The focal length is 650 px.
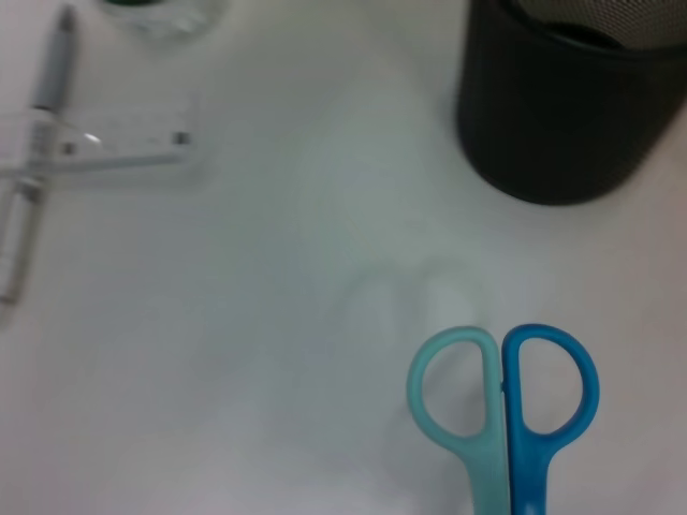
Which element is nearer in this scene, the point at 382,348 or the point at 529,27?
the point at 529,27

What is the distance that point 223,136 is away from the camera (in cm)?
28.1

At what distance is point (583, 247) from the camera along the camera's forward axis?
0.252 meters

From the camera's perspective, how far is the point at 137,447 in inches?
9.67

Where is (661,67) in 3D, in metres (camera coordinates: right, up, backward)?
(0.079, 0.049, -0.167)

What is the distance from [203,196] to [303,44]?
0.082 m

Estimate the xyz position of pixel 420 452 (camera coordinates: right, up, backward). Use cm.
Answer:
(2.5, -7.0, -23.6)

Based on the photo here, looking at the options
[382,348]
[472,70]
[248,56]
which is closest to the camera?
[472,70]

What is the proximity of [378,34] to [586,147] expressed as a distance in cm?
11.6

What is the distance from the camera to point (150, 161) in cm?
26.0

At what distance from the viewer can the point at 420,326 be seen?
24.9cm

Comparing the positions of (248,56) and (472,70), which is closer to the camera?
(472,70)

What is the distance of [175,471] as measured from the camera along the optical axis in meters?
0.242

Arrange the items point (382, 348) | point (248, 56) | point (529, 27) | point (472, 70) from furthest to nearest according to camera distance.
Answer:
point (248, 56) > point (382, 348) > point (472, 70) > point (529, 27)

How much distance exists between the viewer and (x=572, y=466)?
0.230m

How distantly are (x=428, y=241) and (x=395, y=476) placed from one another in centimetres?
9.0

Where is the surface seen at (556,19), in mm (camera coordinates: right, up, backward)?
(84, 98, -267)

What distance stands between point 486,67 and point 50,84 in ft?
0.631

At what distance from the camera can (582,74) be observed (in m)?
0.173

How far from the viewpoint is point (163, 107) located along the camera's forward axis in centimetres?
26.4

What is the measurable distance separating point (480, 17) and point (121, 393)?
18.6 cm

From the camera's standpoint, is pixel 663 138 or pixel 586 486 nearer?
pixel 586 486
